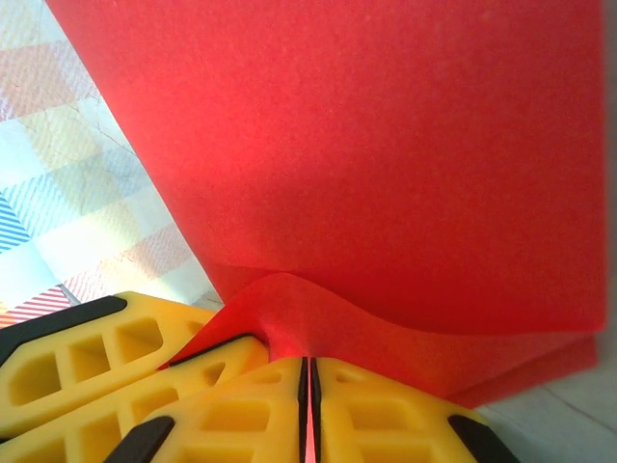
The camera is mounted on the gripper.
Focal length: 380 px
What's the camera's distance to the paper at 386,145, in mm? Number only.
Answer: 50
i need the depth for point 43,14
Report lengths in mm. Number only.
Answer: 108
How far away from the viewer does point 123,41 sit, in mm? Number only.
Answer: 69
